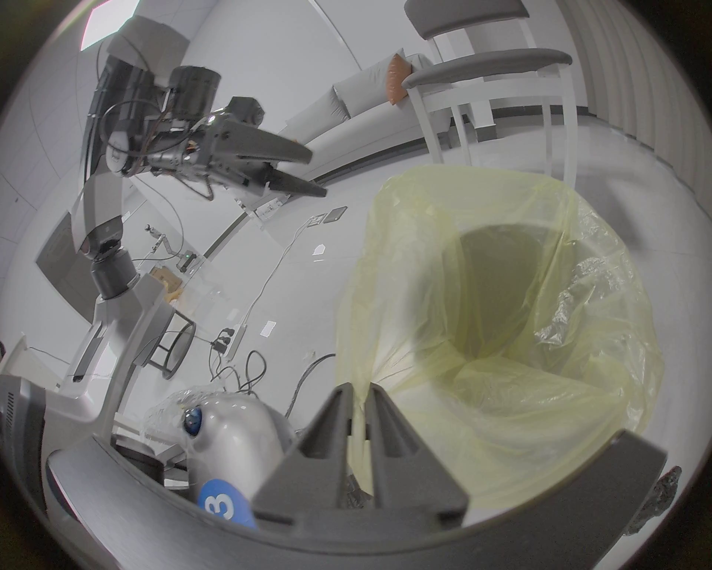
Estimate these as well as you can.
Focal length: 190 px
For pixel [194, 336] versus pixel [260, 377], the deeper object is pixel [194, 336].
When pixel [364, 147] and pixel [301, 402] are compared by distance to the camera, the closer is pixel [301, 402].
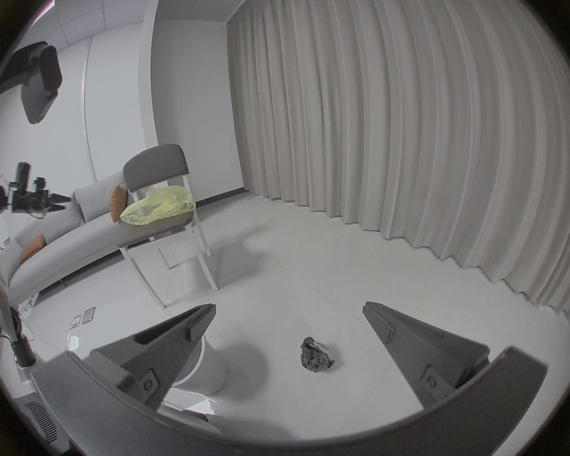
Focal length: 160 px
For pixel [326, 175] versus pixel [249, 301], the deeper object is pixel [326, 175].
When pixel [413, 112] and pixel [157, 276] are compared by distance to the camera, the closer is pixel [413, 112].
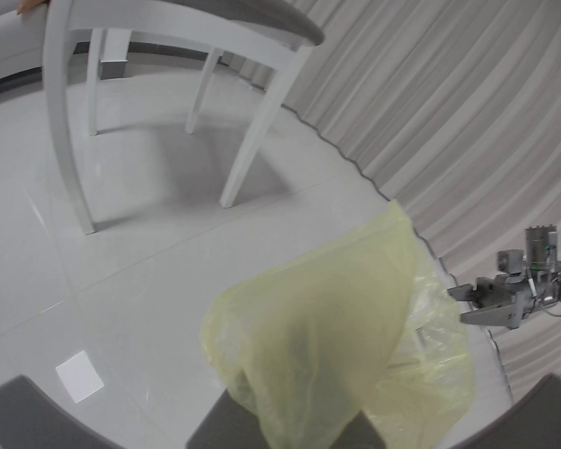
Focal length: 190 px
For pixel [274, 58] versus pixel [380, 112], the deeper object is pixel [380, 112].
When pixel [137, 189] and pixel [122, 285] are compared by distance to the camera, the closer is pixel [122, 285].
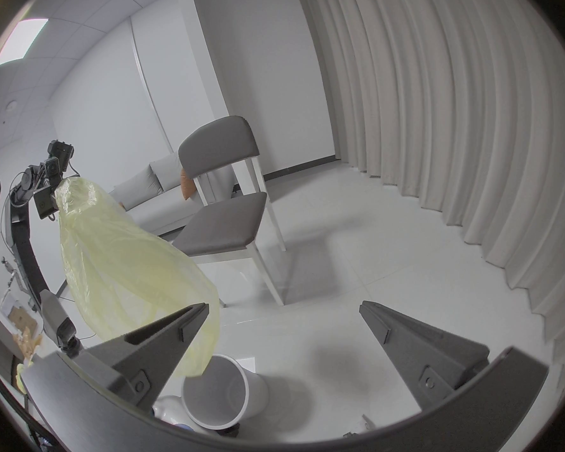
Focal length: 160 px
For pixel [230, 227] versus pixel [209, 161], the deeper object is pixel [209, 161].
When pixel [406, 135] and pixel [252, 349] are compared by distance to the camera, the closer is pixel [252, 349].
